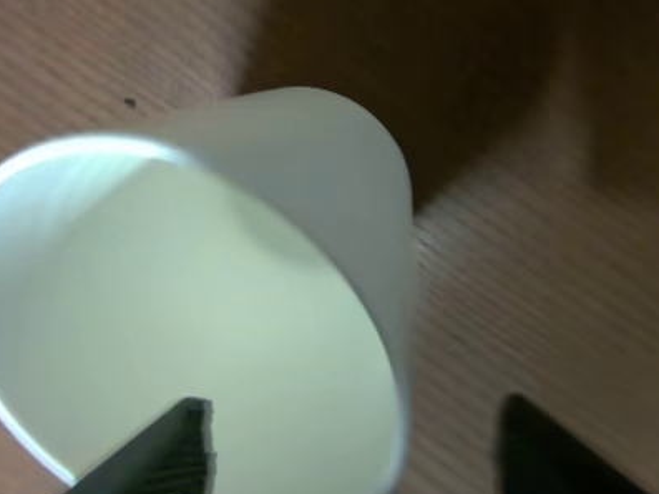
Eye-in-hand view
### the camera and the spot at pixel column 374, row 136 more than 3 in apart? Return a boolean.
true

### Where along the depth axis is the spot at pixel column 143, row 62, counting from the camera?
5.9 in, roughly.

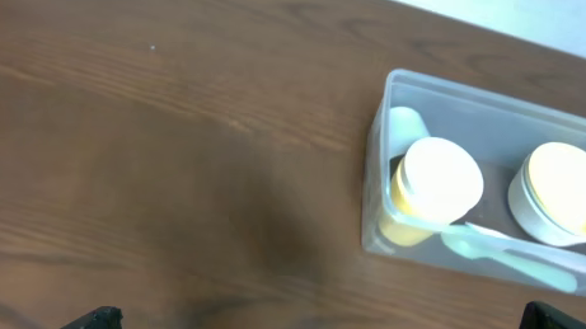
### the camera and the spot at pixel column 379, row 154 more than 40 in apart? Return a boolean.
false

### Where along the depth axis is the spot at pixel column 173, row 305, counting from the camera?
14.1 in, roughly.

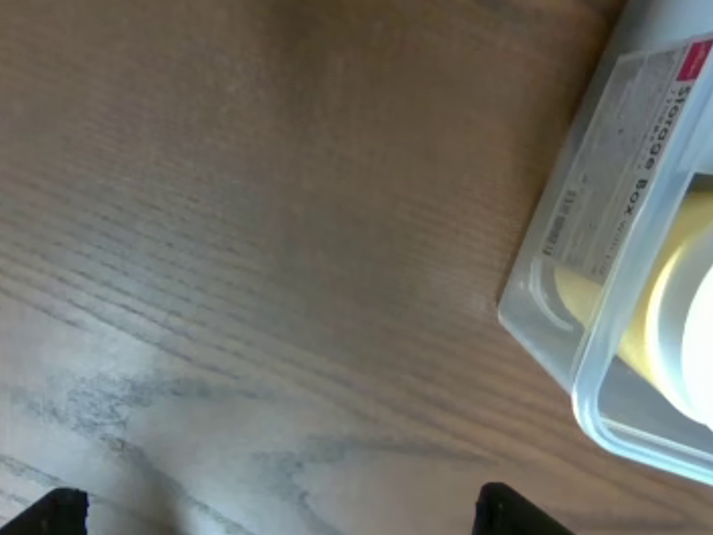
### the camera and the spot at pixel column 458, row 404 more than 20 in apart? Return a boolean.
false

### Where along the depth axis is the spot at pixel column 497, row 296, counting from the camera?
11.9 in, roughly.

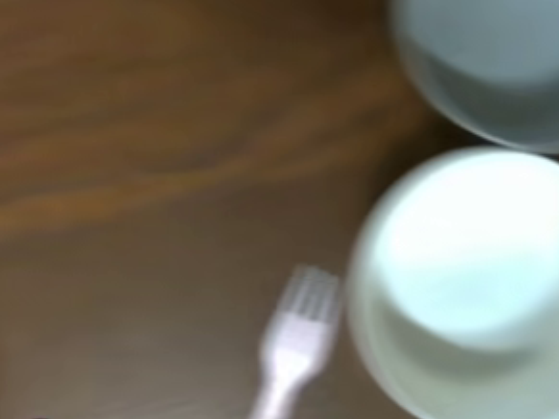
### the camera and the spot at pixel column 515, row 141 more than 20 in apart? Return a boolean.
false

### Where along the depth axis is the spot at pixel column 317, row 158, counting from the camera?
11.8 in, roughly.

